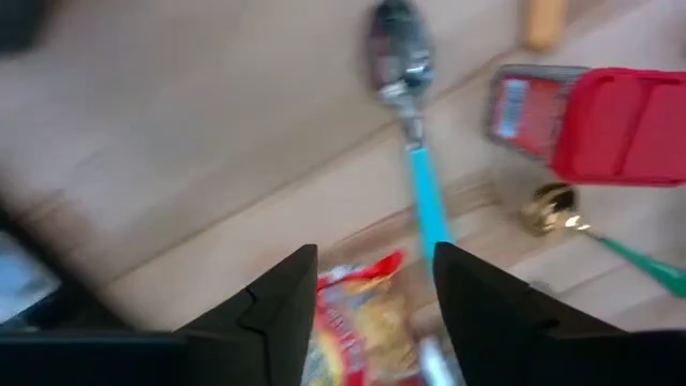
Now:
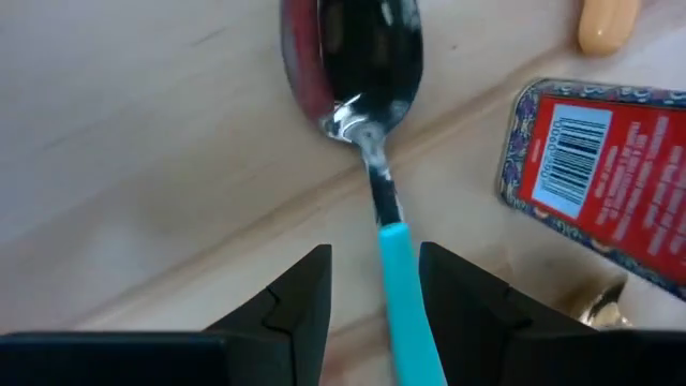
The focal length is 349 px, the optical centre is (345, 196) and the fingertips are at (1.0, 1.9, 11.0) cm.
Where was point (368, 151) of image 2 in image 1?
[403, 109]
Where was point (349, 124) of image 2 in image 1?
[393, 95]
